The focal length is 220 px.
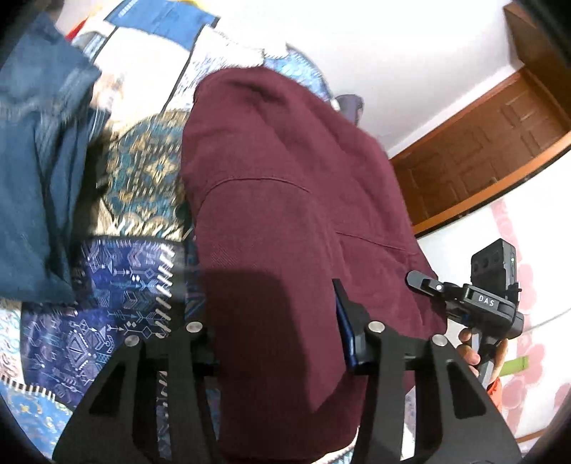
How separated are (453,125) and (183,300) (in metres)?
2.175

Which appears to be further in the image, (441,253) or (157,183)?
(441,253)

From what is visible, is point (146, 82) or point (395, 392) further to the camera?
point (146, 82)

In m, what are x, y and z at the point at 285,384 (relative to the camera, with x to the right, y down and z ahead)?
(0.000, 0.056, 0.065)

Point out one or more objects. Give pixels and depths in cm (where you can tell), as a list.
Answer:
- maroon garment (293,221)
- wooden door (475,164)
- patterned bedspread (118,289): 12.1 cm

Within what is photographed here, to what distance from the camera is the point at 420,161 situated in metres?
1.654

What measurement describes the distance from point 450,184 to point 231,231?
1920mm

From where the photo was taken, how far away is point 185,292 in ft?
0.475

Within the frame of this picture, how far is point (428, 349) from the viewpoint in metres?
0.065

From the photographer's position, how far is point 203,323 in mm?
83

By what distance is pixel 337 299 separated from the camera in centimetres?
9.8

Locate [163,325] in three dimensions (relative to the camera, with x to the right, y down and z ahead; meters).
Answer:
(-0.086, 0.066, 0.125)

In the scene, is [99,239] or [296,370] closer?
[296,370]

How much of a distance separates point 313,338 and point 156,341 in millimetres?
65

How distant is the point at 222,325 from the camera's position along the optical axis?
0.080 meters

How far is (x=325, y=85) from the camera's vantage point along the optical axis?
51.3 cm

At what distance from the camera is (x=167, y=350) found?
6.6 centimetres

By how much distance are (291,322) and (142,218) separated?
0.501 feet
